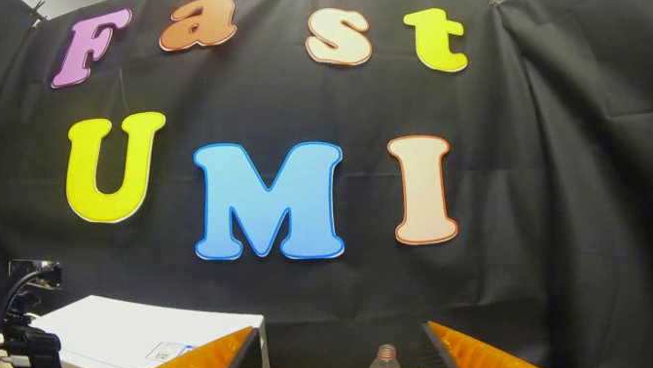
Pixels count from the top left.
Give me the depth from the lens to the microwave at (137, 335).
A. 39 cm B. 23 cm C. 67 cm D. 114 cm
A.
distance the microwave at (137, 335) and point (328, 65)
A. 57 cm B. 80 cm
B.
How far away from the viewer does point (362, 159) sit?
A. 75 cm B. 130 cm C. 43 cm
A.
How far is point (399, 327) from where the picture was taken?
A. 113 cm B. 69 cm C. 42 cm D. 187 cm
B.
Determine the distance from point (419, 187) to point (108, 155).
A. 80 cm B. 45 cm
A.
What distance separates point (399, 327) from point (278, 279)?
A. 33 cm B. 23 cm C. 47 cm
A.
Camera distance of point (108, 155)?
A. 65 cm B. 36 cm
A.
